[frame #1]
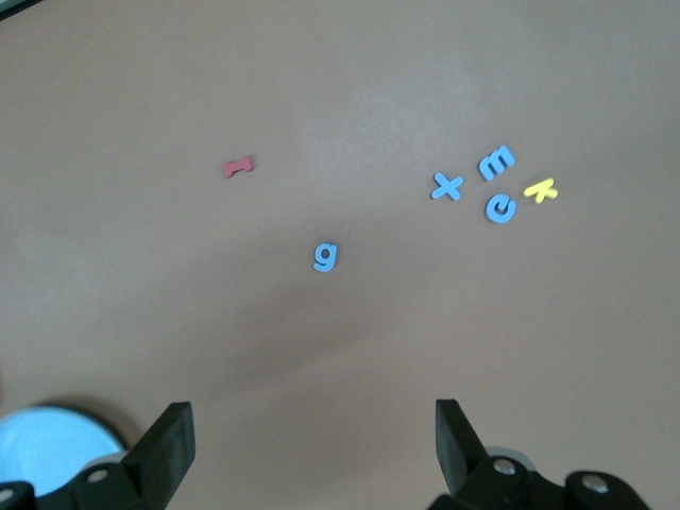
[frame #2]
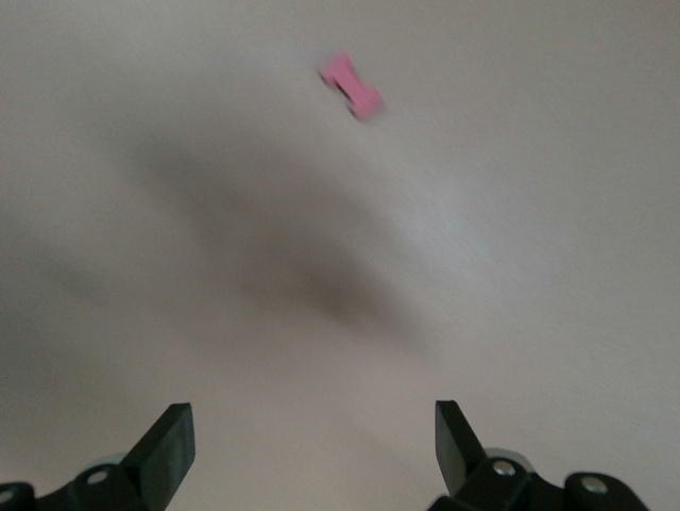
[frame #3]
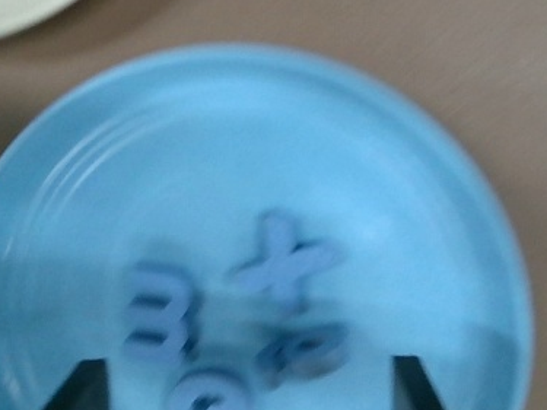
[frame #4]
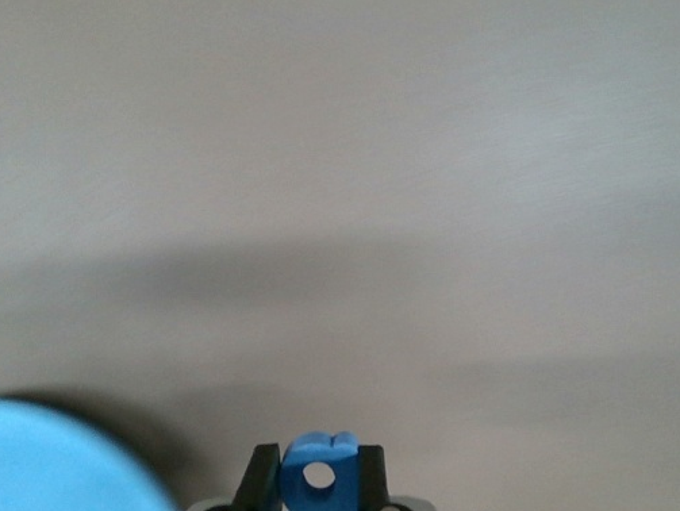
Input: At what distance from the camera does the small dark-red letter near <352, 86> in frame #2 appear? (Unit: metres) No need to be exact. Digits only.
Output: 0.22
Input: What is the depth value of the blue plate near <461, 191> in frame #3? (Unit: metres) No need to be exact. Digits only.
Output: 0.19
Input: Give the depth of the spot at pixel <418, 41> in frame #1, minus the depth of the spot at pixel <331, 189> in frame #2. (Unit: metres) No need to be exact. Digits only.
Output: 0.21
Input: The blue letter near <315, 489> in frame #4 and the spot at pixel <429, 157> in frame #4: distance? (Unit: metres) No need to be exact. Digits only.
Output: 0.15
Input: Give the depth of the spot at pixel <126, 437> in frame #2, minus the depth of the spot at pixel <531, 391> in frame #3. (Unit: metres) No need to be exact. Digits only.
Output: 0.05
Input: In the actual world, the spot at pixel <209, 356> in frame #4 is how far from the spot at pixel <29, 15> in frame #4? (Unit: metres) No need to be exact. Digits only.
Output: 0.18
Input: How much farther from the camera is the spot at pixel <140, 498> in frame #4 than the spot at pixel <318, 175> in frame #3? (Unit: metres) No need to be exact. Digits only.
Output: 0.06
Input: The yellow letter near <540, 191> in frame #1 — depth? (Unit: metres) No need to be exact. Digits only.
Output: 0.47
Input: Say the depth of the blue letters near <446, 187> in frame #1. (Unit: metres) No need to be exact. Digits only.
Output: 0.47
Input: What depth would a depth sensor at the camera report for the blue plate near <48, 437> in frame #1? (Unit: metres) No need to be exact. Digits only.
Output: 0.52
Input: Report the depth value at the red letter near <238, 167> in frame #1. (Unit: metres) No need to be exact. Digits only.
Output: 0.47
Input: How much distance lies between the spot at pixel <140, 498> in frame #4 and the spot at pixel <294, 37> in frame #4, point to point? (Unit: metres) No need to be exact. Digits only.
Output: 0.23
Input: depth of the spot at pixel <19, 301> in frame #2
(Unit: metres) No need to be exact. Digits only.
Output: 0.25
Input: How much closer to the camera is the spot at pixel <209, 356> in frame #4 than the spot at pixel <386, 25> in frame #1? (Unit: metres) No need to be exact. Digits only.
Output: 0.18
